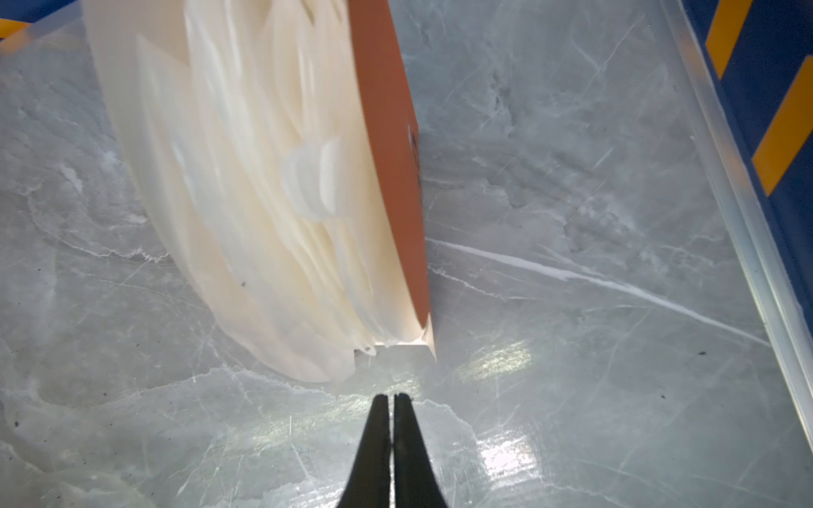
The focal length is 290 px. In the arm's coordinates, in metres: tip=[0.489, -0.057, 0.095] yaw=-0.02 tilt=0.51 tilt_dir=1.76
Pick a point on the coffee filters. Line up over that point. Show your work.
Coffee filters: pixel (246, 176)
Going straight down, the gripper lands at: (409, 337)
Offset right in the image ~ -0.033 m
Offset up in the image ~ 0.065 m
Image right, in the arm's axes = (cos(yaw), sin(yaw)) = (cos(-0.02), sin(-0.02)) = (1.000, -0.020)
Image up, in the arm's axes = (-sin(yaw), cos(yaw)) = (0.020, 1.000)
Move = offset right * image right + offset up * image up = -0.033 * (1.000, -0.020) + 0.065 * (0.020, 1.000) = (-0.032, 0.066) m
Goal = tip + move = (0.489, -0.057) + (-0.032, 0.066) = (0.457, 0.009) m
Length of the move = sqrt((-0.032)**2 + 0.066**2) = 0.073 m
Lined up before the move (within 0.02 m)? 0.073 >= 0.02, so no
